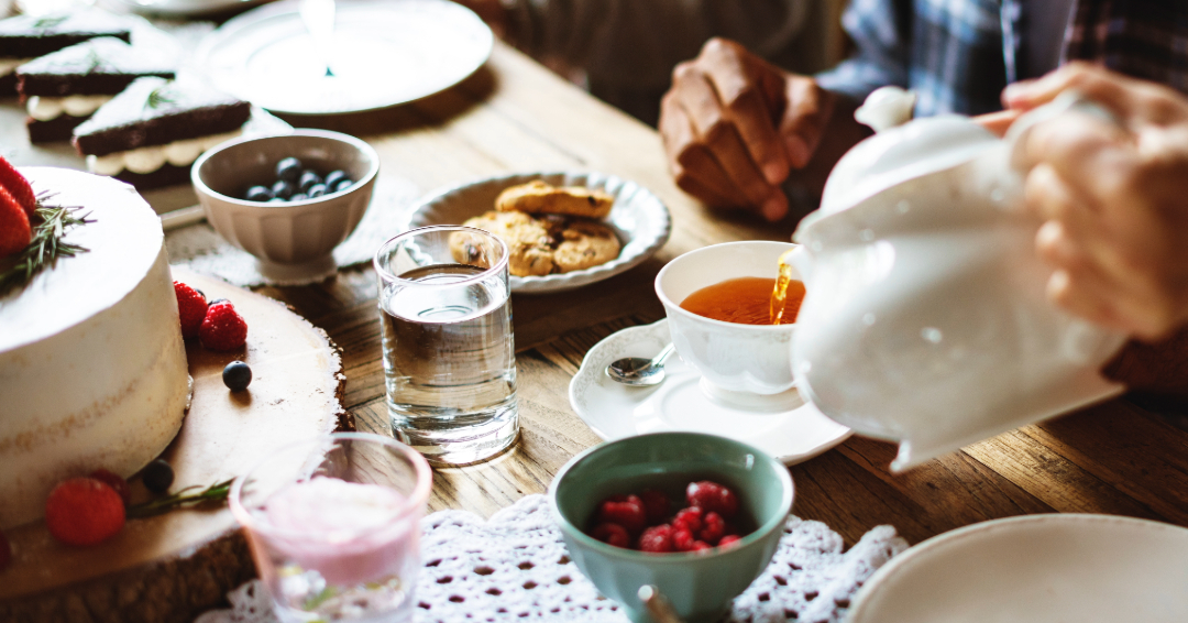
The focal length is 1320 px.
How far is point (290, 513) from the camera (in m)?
0.557
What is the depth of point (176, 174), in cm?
97.7
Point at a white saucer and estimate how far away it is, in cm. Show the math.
Position in the image: (691, 403)
Edges: (576, 374), (845, 439)
Apparent size = sqrt((845 - 576)^2 + (439 - 374)^2) = 277 px
True size: about 14.6 cm
Depth = focal length * true size / apparent size = 1320 * 14.6 / 277 = 69.6 cm
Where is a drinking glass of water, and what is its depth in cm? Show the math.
Position in the image: (449, 342)
Edges: (437, 226), (461, 463)
Apparent size = sqrt((461 - 437)^2 + (463 - 226)^2) = 238 px
True size: about 12.4 cm
Depth = focal length * true size / apparent size = 1320 * 12.4 / 238 = 68.8 cm
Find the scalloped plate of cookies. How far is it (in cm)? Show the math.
Position in the image: (558, 225)
Edges: (415, 210), (667, 235)
Apparent size = sqrt((667 - 415)^2 + (235 - 210)^2) = 253 px
True size: about 16.7 cm
Depth = focal length * true size / apparent size = 1320 * 16.7 / 253 = 87.1 cm
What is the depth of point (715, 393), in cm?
70.9
